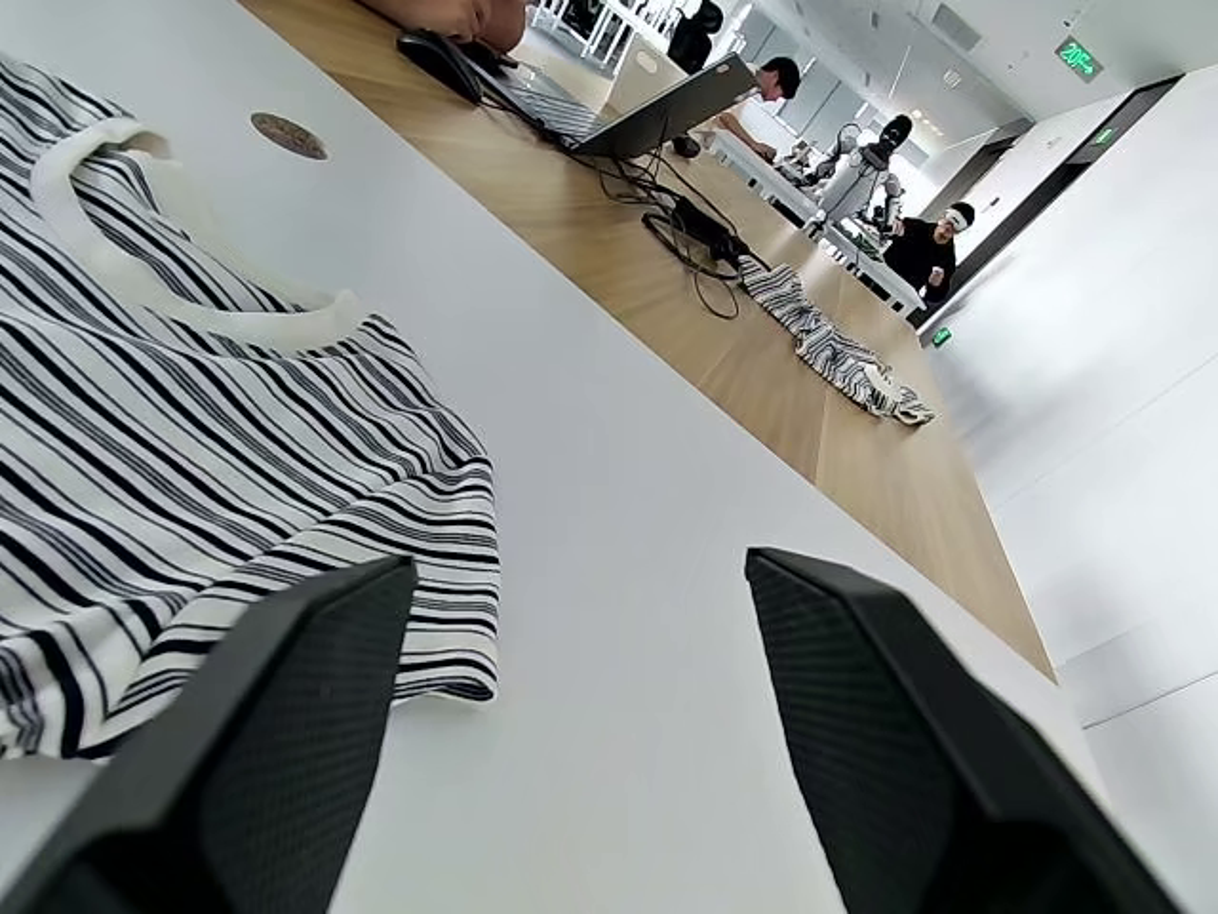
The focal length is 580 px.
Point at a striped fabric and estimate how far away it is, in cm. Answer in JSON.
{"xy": [830, 353], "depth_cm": 78.5}
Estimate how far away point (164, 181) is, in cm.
25.7
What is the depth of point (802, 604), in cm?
8.2
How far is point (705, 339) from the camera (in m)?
0.585
